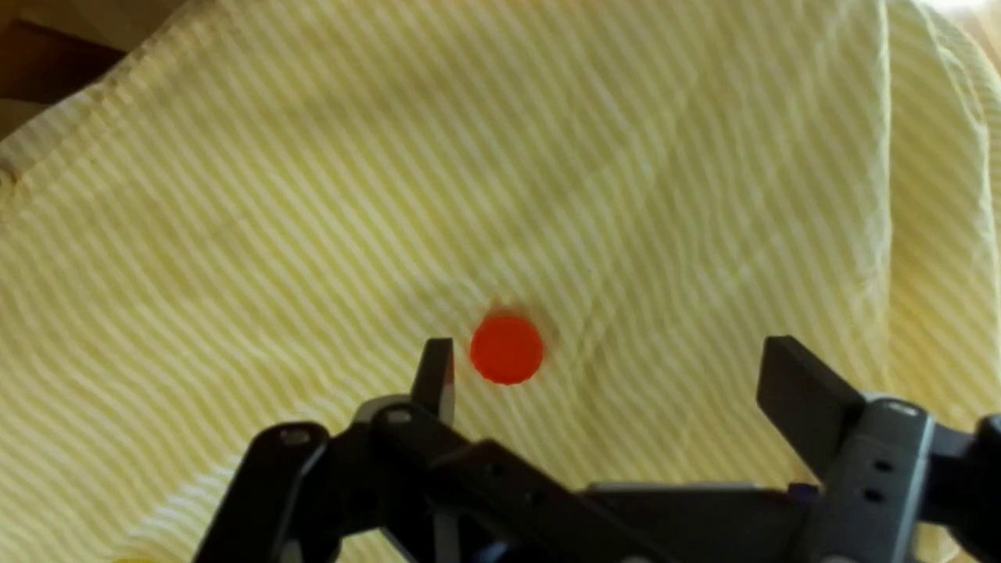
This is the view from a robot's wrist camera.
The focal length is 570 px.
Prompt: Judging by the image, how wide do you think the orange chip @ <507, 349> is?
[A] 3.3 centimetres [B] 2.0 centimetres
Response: [A]

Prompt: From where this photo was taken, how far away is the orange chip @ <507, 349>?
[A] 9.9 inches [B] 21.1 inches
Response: [A]

